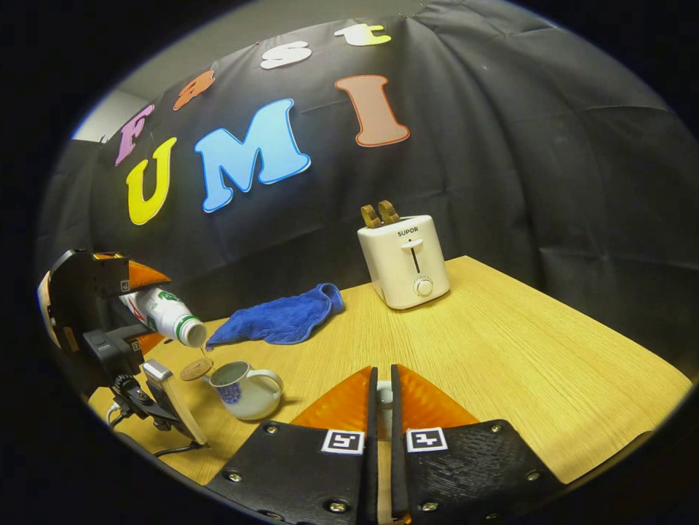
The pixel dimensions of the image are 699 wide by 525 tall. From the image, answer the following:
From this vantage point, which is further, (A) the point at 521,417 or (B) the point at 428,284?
(B) the point at 428,284

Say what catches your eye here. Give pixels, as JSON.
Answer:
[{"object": "teapot lid", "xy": [384, 396]}]

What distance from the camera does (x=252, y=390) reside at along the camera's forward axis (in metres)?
0.193

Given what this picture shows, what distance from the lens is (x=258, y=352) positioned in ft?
1.268

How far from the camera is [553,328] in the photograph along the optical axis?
0.590 ft

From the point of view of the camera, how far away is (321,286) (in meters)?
0.506

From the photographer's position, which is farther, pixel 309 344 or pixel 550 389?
pixel 309 344

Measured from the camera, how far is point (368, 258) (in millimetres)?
498

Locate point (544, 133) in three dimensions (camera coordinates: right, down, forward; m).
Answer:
(0.417, -0.341, 0.300)

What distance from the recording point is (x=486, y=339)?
0.730 feet

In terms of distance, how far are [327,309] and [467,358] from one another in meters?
0.313

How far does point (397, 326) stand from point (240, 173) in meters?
0.627

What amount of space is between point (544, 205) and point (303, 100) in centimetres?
74.2

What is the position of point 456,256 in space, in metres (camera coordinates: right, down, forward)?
(0.319, -0.023, 0.642)

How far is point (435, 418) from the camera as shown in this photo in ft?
0.247

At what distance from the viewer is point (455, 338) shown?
0.825ft

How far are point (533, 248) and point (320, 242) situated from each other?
0.556 meters

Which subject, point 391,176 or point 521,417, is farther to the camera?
point 391,176
